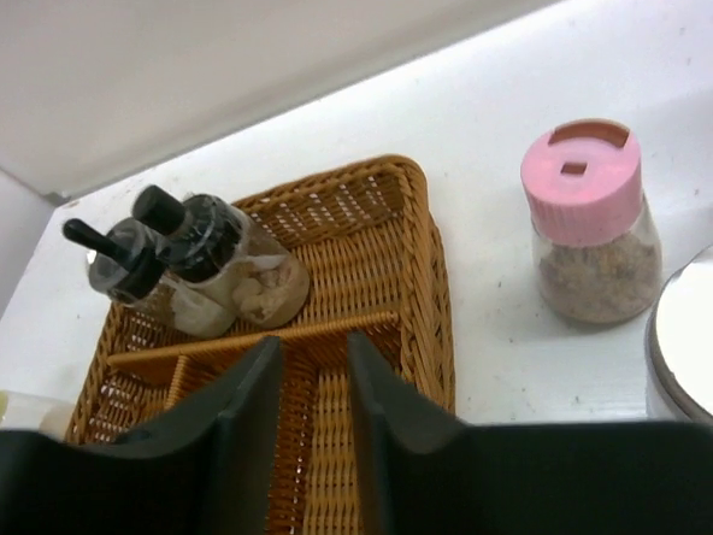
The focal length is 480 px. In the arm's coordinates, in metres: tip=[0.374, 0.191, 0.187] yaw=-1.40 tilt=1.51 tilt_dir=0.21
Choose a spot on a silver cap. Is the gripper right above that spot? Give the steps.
Silver cap: pixel (683, 339)
Where the gripper would land: (472, 465)
Gap right in the picture ≈ 0.096 m
Gap up in the picture ≈ -0.014 m (measured in the arm's xy plane; from this camera angle, the point appears above the landing spot)
Picture right, in the arm's axes = (cos(yaw), sin(yaw)) = (cos(-1.40), sin(-1.40)) = (0.170, -0.985)
Picture up, in the arm's axes = (-sin(yaw), cos(yaw)) = (0.985, 0.170)
Move = gap right · picture right + gap up · picture up = 0.096 · (0.170, -0.985) + (-0.014) · (0.985, 0.170) = (0.003, -0.097) m
Goal = tip + move = (0.374, 0.191) + (0.003, -0.097) = (0.377, 0.094) m
Length of the move = √(0.003² + (-0.097)²) = 0.097 m
Lined up (within 0.02 m)? 0.097 ≥ 0.02, so no
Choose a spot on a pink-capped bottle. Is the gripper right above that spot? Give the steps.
Pink-capped bottle: pixel (585, 224)
Where the gripper would land: (472, 465)
Gap right in the picture ≈ 0.090 m
Gap up in the picture ≈ 0.065 m
Picture right, in the arm's axes = (cos(yaw), sin(yaw)) = (cos(-1.40), sin(-1.40)) = (0.170, -0.985)
Picture up, in the arm's axes = (-sin(yaw), cos(yaw)) = (0.985, 0.170)
Move = gap right · picture right + gap up · picture up = 0.090 · (0.170, -0.985) + 0.065 · (0.985, 0.170) = (0.079, -0.078) m
Goal = tip + move = (0.374, 0.191) + (0.079, -0.078) = (0.453, 0.113) m
Length of the move = √(0.079² + (-0.078)²) = 0.111 m
Lined up (within 0.02 m)? 0.111 ≥ 0.02, so no
